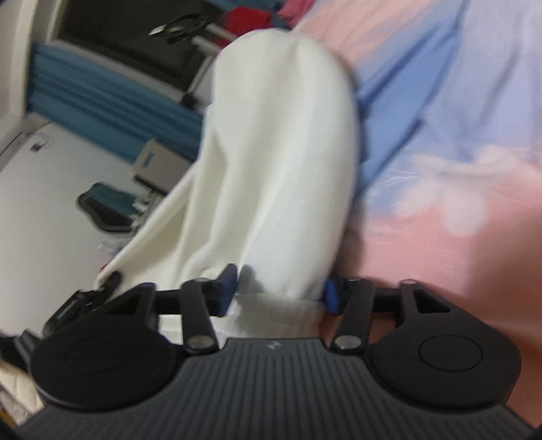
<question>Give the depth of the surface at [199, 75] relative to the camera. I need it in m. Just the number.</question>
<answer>1.54</answer>
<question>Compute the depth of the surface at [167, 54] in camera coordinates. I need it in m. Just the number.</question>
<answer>1.46</answer>
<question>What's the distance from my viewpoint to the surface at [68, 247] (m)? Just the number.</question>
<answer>1.38</answer>
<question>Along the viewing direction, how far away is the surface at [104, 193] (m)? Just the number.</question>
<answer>1.70</answer>
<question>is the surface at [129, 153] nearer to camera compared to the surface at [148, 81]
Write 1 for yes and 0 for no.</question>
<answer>0</answer>
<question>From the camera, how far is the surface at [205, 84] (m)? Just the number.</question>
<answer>1.60</answer>
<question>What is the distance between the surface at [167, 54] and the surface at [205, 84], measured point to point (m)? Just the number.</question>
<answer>0.40</answer>
